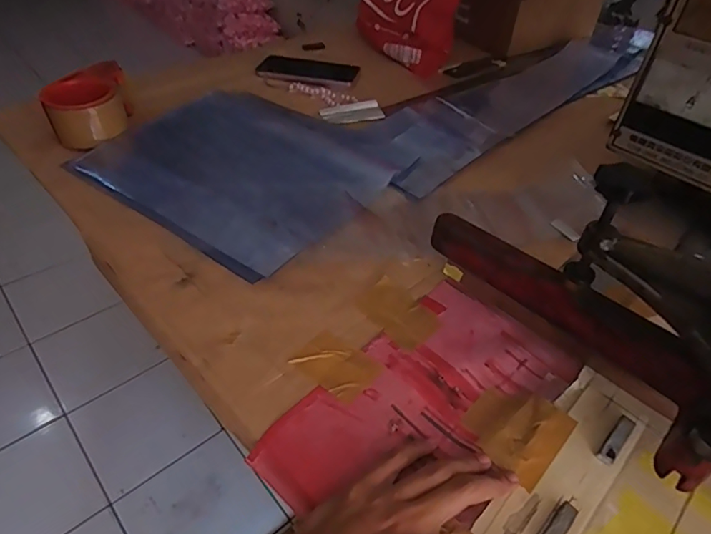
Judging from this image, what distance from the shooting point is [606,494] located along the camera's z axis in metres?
0.34

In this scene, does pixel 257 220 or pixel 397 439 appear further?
pixel 257 220

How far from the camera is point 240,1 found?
252.4 cm

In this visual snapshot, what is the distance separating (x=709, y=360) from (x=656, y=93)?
321 mm

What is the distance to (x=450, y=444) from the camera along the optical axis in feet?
1.18

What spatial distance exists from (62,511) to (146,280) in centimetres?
97.8

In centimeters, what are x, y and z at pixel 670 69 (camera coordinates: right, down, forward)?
(30.3, -18.9, 47.0)

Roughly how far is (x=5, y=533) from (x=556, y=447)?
1.24m

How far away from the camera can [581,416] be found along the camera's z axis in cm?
37.5

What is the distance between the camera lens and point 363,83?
30.75 inches

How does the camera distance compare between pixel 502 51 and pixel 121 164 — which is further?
pixel 502 51

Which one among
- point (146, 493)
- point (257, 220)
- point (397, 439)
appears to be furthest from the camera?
point (146, 493)

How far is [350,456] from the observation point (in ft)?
1.13

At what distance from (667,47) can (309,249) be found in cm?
39.1

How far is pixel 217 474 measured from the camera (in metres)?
1.21

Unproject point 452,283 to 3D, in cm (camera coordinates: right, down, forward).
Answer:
(9.4, 1.6, 47.5)

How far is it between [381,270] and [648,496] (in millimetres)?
274

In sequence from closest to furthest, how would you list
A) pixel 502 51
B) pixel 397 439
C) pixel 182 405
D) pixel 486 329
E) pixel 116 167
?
pixel 397 439 → pixel 486 329 → pixel 116 167 → pixel 502 51 → pixel 182 405

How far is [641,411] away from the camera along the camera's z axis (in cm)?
38.6

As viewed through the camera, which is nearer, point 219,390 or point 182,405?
point 219,390

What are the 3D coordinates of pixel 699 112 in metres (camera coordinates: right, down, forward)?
(0.326, -0.147, 0.465)

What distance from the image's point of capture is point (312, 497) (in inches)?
13.18
